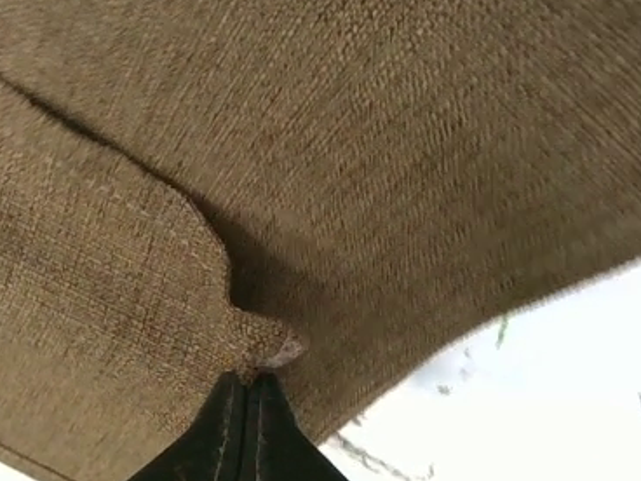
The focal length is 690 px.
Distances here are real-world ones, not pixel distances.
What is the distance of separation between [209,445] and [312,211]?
5.4 centimetres

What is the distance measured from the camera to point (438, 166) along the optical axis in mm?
126

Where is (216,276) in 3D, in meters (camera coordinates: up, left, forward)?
(-0.008, 0.023, 0.150)

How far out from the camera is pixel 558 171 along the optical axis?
0.400 feet

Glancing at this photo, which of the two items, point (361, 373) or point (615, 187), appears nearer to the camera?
point (615, 187)

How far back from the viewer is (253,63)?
4.81 inches

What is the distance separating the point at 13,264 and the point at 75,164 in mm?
39

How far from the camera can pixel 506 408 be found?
0.520ft

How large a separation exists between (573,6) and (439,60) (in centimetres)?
2.1

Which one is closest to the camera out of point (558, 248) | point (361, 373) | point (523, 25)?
point (523, 25)

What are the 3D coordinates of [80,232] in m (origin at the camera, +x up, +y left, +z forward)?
(0.002, 0.054, 0.153)

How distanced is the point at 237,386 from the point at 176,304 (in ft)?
0.11

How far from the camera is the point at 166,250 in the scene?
0.491ft

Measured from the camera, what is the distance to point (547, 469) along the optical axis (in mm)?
168

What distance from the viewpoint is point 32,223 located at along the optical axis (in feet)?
0.51

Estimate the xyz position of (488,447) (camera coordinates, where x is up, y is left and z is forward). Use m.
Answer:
(-0.051, -0.041, 0.168)

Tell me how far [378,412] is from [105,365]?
0.07 metres

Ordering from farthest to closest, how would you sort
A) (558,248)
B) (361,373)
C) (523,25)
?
(361,373) > (558,248) > (523,25)

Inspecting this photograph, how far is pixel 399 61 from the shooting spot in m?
0.12

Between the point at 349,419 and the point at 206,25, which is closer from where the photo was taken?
the point at 206,25

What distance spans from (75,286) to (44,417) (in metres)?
0.06

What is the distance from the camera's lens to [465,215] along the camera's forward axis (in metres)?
0.13

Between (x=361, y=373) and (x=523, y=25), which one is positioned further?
(x=361, y=373)
